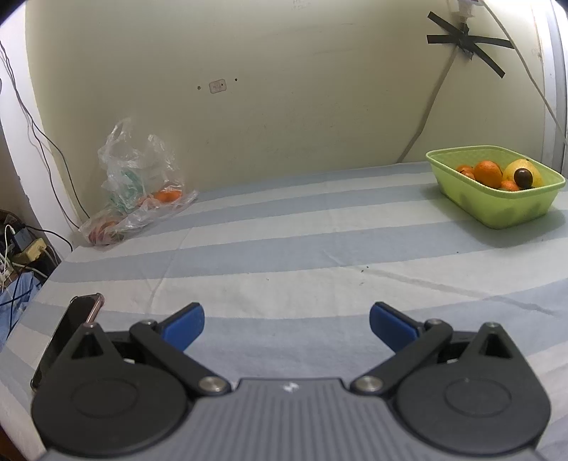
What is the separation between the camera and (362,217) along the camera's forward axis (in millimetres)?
332

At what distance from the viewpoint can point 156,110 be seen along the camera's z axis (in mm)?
467

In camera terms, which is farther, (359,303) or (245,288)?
(245,288)

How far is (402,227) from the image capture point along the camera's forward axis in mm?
294

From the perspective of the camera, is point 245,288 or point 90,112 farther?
point 90,112

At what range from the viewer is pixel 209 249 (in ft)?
1.139

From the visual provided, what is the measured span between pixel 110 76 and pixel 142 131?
0.592 ft

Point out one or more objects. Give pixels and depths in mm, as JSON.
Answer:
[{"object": "plastic bag", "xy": [136, 184], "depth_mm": 479}]

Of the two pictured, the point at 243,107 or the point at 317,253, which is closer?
the point at 317,253

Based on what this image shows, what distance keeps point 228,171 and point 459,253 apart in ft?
1.539

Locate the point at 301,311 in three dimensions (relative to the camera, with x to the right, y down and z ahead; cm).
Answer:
(1.0, 5.9, 22.5)

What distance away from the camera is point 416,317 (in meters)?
0.189

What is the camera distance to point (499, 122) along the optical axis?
1.317 ft

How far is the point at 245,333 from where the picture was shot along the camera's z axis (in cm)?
21.6

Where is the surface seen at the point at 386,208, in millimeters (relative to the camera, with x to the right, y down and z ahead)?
(129, -47, 336)

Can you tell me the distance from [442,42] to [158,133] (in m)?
0.626

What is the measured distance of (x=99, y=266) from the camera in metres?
0.387

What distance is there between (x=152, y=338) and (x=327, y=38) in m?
0.517
